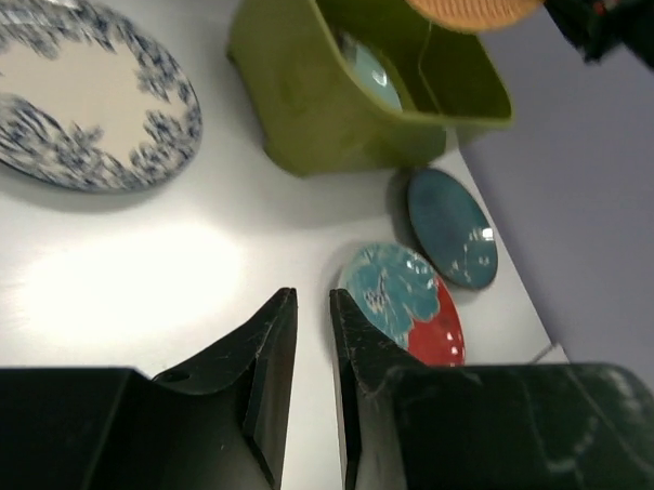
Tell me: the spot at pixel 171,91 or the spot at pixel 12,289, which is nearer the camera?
the spot at pixel 12,289

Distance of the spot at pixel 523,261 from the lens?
802 millimetres

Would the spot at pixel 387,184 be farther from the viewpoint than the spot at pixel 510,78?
no

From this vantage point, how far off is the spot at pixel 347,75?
383 millimetres

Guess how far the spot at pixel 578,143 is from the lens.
707 millimetres

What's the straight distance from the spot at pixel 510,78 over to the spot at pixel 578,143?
171 millimetres

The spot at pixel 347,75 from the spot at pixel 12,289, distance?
319 millimetres

